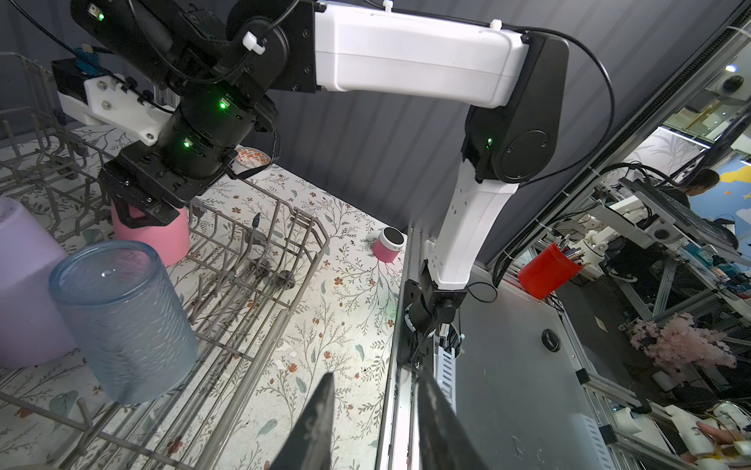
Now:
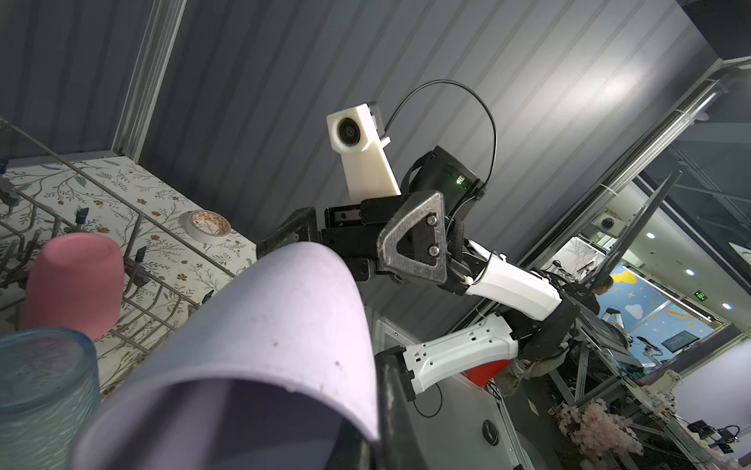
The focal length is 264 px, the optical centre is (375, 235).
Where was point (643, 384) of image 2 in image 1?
[747, 297]
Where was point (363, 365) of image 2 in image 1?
moved
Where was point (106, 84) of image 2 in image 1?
hidden
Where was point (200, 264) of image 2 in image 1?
[250, 197]
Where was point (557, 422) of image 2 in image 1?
[628, 337]
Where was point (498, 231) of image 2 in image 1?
[566, 123]
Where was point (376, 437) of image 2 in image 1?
moved
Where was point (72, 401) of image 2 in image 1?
[150, 296]
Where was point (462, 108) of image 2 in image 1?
out of view
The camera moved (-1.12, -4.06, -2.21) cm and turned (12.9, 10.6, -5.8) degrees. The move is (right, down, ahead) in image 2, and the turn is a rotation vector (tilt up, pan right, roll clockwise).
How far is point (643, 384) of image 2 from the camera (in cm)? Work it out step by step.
Same point in image 1: (747, 297)
Lens distortion: small, but non-square pixels can throw off triangulation
Depth by eye: about 231.2 cm
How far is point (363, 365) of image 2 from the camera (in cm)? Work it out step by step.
Same point in image 1: it moved, so can't triangulate
Depth by eye: about 7.7 cm
